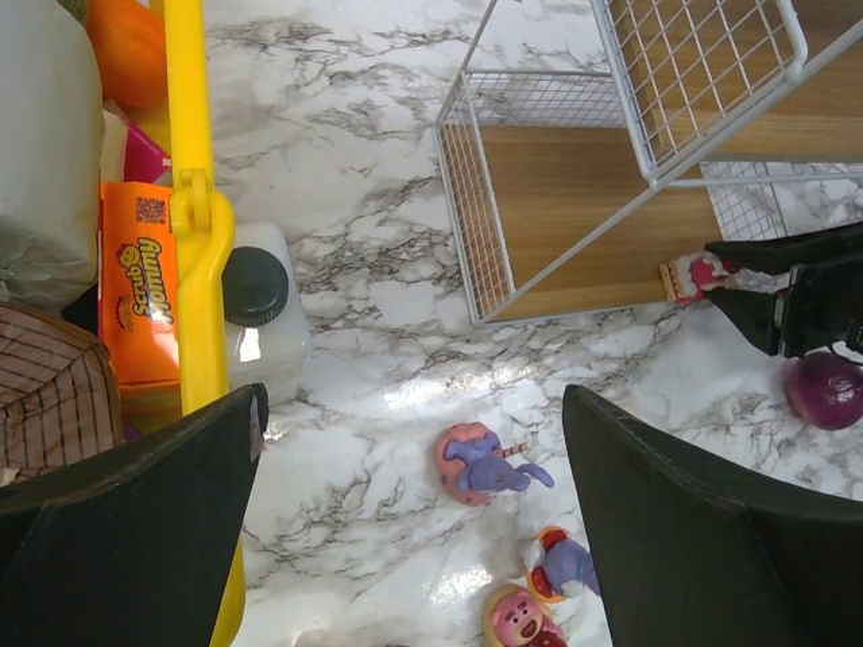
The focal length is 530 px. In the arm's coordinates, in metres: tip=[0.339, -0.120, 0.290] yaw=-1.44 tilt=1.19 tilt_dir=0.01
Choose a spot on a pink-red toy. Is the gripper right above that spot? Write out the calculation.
Pink-red toy: pixel (517, 620)
Where the gripper would land: (324, 458)
Error right in the picture ≈ 0.141 m
Error up in the picture ≈ -0.115 m
Picture right, in the arm's axes = (cos(yaw), sin(yaw)) = (cos(-1.44), sin(-1.44)) = (0.130, -0.991)
Picture up, in the arm's axes = (-sin(yaw), cos(yaw)) = (0.991, 0.130)
Move = error right · picture right + error up · picture up = 0.141 · (0.130, -0.991) + (-0.115) · (0.991, 0.130) = (-0.096, -0.155) m
Goal = tip + move = (0.339, -0.120) + (-0.096, -0.155) = (0.243, -0.275) m
Length of the move = √((-0.096)² + (-0.155)²) = 0.182 m
Lined up (within 0.02 m)? 0.182 ≥ 0.02, so no
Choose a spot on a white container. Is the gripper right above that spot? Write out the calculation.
White container: pixel (267, 353)
Where the gripper would land: (324, 458)
Error right in the picture ≈ -0.042 m
Error up in the picture ≈ 0.038 m
Picture right, in the arm's axes = (cos(yaw), sin(yaw)) = (cos(-1.44), sin(-1.44)) = (0.130, -0.991)
Picture up, in the arm's axes = (-sin(yaw), cos(yaw)) = (0.991, 0.130)
Move = error right · picture right + error up · picture up = -0.042 · (0.130, -0.991) + 0.038 · (0.991, 0.130) = (0.032, 0.047) m
Goal = tip + move = (0.339, -0.120) + (0.032, 0.047) = (0.371, -0.073) m
Length of the move = √(0.032² + 0.047²) = 0.057 m
Lined up (within 0.02 m)? 0.057 ≥ 0.02, so no
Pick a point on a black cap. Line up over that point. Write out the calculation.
Black cap: pixel (256, 289)
Where the gripper would land: (324, 458)
Error right in the picture ≈ -0.049 m
Error up in the picture ≈ 0.063 m
Picture right, in the arm's axes = (cos(yaw), sin(yaw)) = (cos(-1.44), sin(-1.44)) = (0.130, -0.991)
Picture up, in the arm's axes = (-sin(yaw), cos(yaw)) = (0.991, 0.130)
Move = error right · picture right + error up · picture up = -0.049 · (0.130, -0.991) + 0.063 · (0.991, 0.130) = (0.056, 0.057) m
Goal = tip + move = (0.339, -0.120) + (0.056, 0.057) = (0.395, -0.063) m
Length of the move = √(0.056² + 0.057²) = 0.080 m
Lined up already (within 0.02 m)? 0.080 ≥ 0.02, so no
